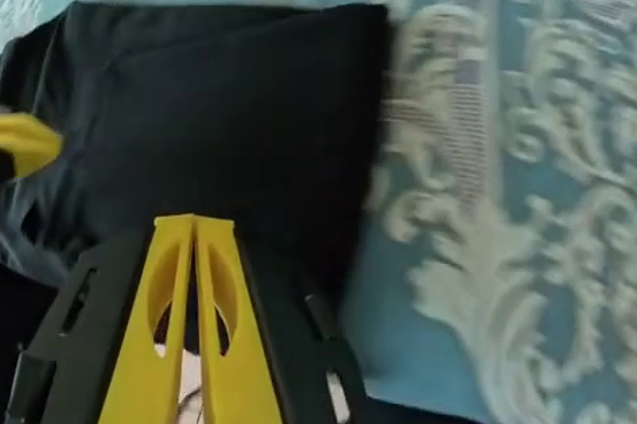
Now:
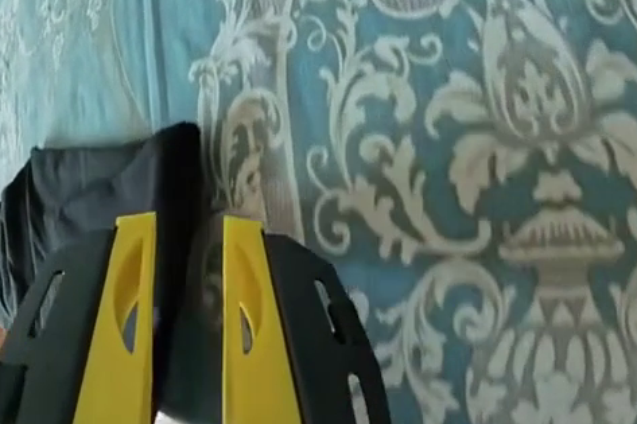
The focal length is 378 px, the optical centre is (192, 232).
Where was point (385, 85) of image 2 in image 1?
[575, 50]
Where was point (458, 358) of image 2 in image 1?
[609, 263]
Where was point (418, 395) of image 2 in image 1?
[577, 291]
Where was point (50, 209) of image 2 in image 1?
[88, 63]
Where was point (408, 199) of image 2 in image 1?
[586, 135]
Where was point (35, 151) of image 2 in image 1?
[77, 5]
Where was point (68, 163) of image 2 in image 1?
[136, 20]
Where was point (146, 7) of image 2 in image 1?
out of view
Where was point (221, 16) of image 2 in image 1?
out of view
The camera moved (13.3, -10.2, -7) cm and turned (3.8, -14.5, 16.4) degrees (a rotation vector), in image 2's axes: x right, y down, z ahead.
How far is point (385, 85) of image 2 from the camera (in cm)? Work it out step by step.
Match in image 1: (575, 50)
Lens distortion: too large to triangulate
Estimated depth ≈ 16.4 cm
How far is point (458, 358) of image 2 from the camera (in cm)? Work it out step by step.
Match in image 1: (609, 263)
Lens distortion: too large to triangulate
Estimated depth ≈ 13.8 cm
